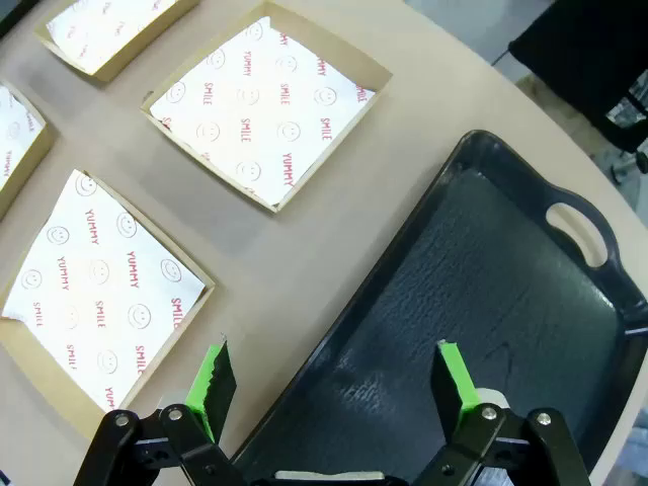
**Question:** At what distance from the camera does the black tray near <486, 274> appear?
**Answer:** Around 26.8 cm.

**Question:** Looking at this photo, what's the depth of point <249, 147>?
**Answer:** Around 26.4 cm.

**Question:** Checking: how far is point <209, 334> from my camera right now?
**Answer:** Around 23.9 cm.

